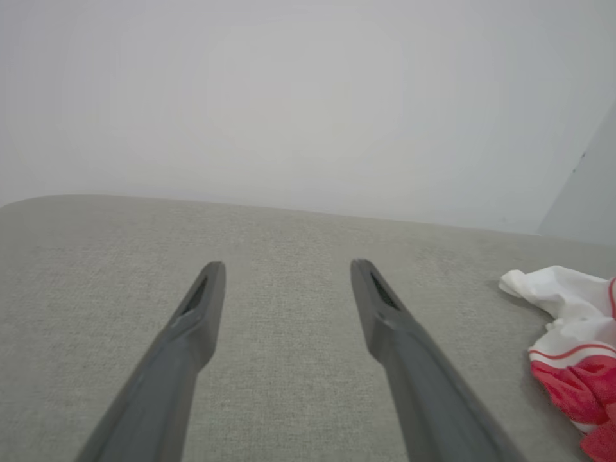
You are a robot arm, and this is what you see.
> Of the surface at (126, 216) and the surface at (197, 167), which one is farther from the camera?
The surface at (197, 167)
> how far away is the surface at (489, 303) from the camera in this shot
0.326 metres
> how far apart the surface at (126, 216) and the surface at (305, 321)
0.271 metres
